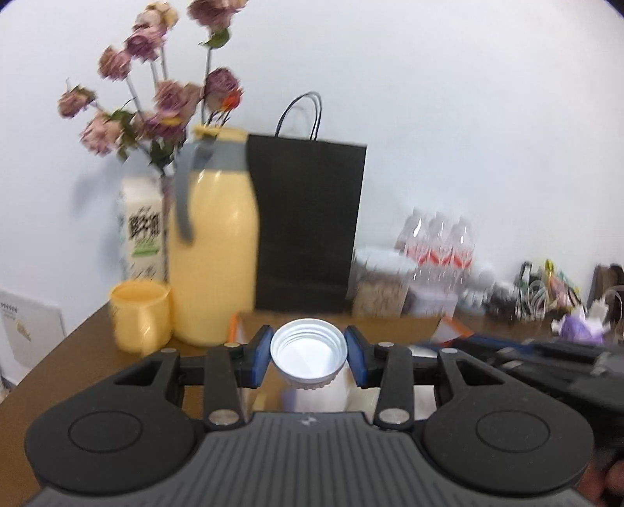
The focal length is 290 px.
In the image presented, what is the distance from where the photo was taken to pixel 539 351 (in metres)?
0.159

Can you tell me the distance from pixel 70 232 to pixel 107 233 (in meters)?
0.142

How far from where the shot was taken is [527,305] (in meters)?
0.635

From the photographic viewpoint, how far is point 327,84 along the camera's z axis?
21.61 inches

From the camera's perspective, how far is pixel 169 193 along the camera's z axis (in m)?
0.461

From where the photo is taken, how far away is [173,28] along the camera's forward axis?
0.476 meters

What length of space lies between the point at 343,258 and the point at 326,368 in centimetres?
41.3

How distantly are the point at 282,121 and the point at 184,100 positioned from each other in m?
0.234

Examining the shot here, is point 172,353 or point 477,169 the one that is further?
point 477,169

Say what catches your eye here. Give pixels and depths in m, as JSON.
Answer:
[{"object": "yellow thermos jug", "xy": [213, 250], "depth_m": 0.373}, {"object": "white screw cap", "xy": [309, 354], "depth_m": 0.131}, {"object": "orange cardboard box", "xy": [236, 324], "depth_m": 0.343}, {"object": "yellow mug", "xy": [140, 314], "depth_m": 0.325}, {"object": "milk carton", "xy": [143, 230], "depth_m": 0.438}]

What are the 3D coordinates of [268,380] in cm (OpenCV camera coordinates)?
(-5.3, 15.4, 35.0)

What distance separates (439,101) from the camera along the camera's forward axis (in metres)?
0.567

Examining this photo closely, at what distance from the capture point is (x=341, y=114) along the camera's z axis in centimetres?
57.0

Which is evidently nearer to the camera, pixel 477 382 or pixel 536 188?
pixel 477 382

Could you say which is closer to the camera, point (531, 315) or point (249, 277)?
point (249, 277)

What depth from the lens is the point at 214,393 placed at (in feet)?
0.225

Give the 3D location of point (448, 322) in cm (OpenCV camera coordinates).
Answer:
(22.0, 9.8, 42.0)

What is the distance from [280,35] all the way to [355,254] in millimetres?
518
